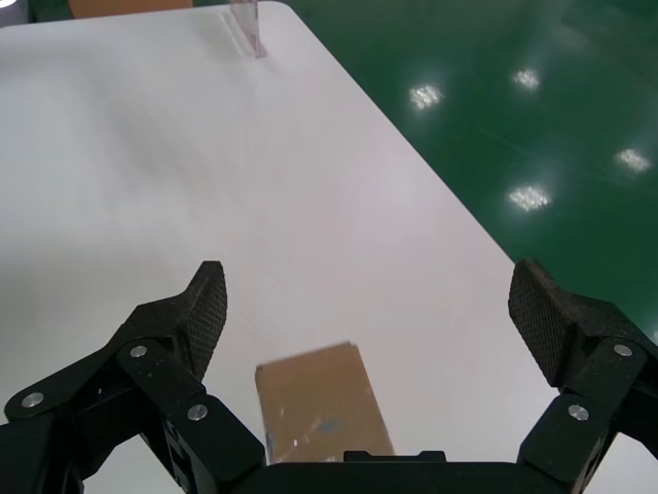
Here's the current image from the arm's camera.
viewer distance to the point at (119,283) - 504 mm.
more distant: the point at (143,213) or the point at (159,34) - The point at (159,34).
the point at (485,279) camera distance - 535 mm.
extra depth of the point at (372,132) over the point at (413,265) - 157 mm.
the point at (377,174) distance to camera - 639 mm.
range the point at (372,132) to the point at (377,174) - 97 mm.
